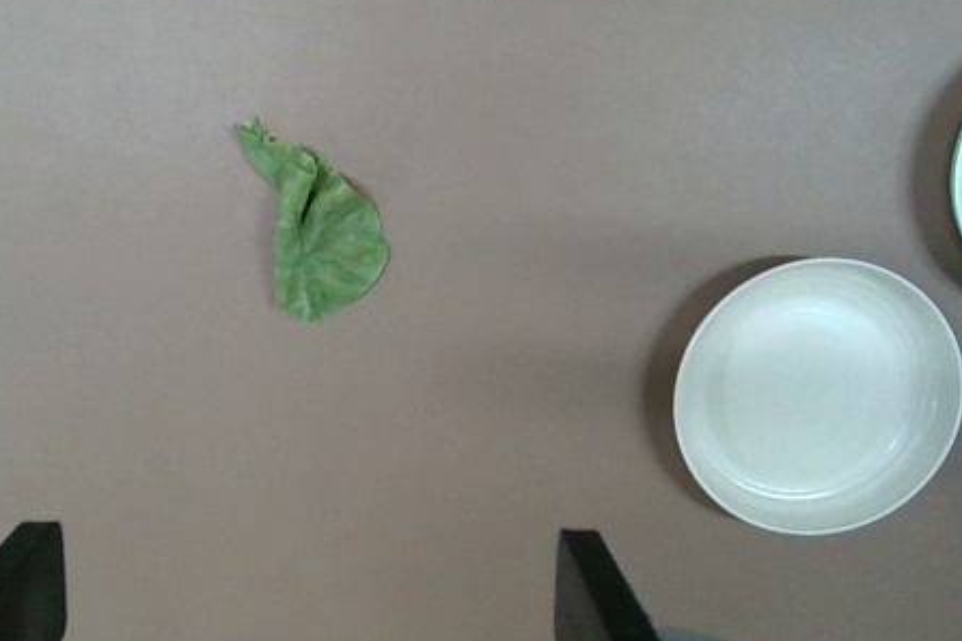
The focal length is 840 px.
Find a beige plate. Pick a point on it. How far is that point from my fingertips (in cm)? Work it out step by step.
Where the fingertips would meet: at (312, 571), depth ≈ 16.4 cm
Beige plate: at (816, 393), depth ≈ 59.1 cm
Forward = object depth - fingertip depth = 59.1 - 16.4 = 42.7 cm
Right of the fingertips ≈ 33.2 cm
Down from the fingertips ≈ 3.6 cm
Distance = sqrt(forward^2 + right^2 + down^2) = sqrt(42.7^2 + 33.2^2 + 3.6^2) = 54.2 cm
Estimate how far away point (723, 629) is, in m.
0.62
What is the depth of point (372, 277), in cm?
59.1
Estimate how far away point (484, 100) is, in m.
0.58
